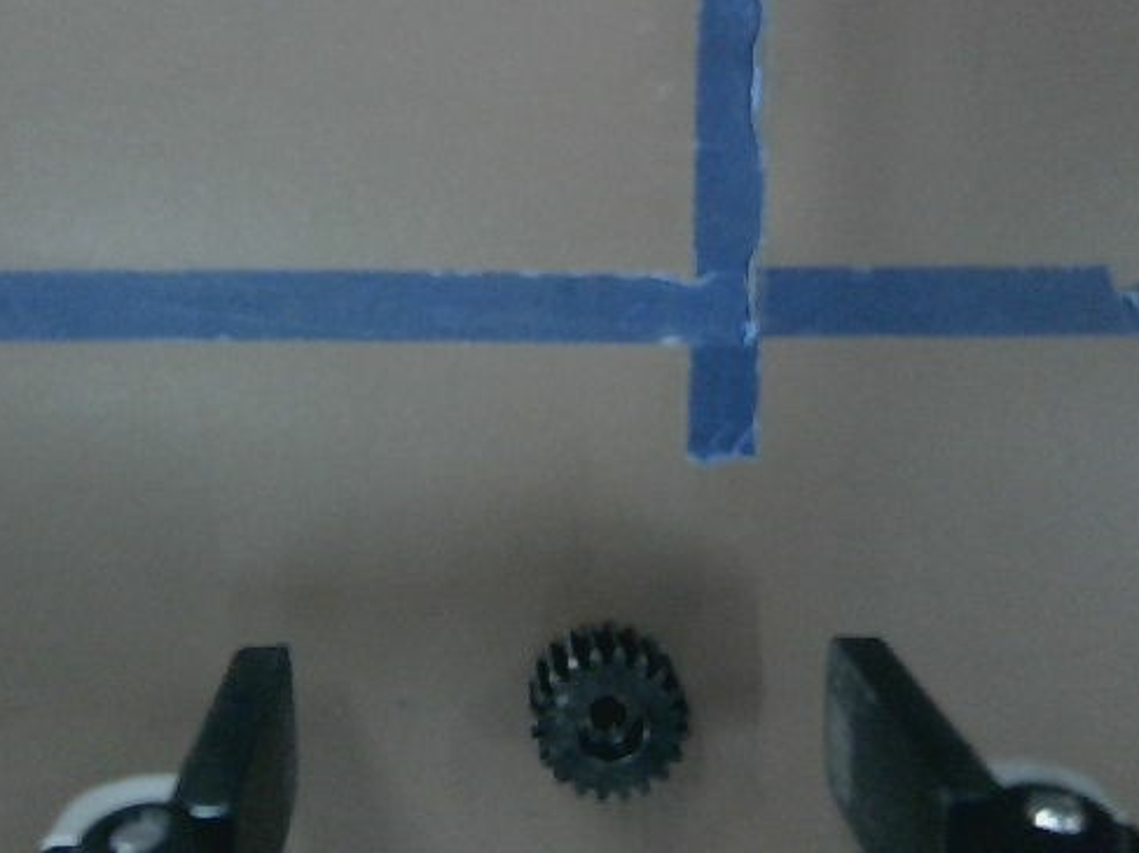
Would you mind estimating how wide the dark toothed gear is, in cm?
I'd say 2.0 cm.
From the camera, how far is the dark toothed gear, in cm?
15.0 cm, roughly.
